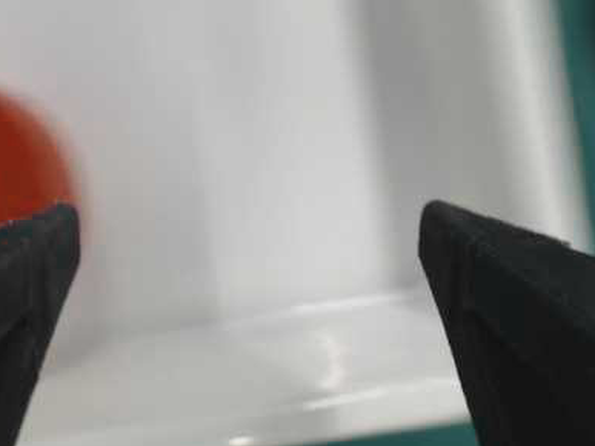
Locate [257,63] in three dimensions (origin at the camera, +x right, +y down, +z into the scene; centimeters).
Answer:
(-1.0, -4.1, 25.0)

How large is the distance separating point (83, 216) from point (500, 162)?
11.3cm

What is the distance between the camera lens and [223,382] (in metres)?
0.244

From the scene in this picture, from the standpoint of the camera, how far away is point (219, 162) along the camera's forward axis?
9.89 inches

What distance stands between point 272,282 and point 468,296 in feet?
0.371

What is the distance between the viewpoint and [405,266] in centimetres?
24.4

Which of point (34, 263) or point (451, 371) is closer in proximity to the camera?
point (34, 263)

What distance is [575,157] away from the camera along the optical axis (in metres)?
0.239

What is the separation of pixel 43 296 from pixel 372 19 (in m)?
0.127

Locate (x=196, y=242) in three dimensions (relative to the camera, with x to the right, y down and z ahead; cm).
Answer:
(-2.6, 0.5, 25.2)

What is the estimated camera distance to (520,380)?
0.136 metres

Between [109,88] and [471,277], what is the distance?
0.146m

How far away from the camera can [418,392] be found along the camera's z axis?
8.03 inches

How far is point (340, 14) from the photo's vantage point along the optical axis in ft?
0.807

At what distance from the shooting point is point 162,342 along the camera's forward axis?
25.4 centimetres

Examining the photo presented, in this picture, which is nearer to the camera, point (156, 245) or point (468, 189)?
point (468, 189)

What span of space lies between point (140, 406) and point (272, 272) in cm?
4.7

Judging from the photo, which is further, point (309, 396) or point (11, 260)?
point (309, 396)

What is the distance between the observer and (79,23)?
258mm

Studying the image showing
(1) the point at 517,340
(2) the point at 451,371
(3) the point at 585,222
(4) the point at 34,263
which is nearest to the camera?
(1) the point at 517,340

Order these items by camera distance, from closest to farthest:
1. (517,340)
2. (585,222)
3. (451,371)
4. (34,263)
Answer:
(517,340) < (34,263) < (451,371) < (585,222)

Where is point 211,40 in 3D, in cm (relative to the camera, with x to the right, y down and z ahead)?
(-2.2, -4.7, 25.2)

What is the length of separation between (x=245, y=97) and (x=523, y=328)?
14.5 cm
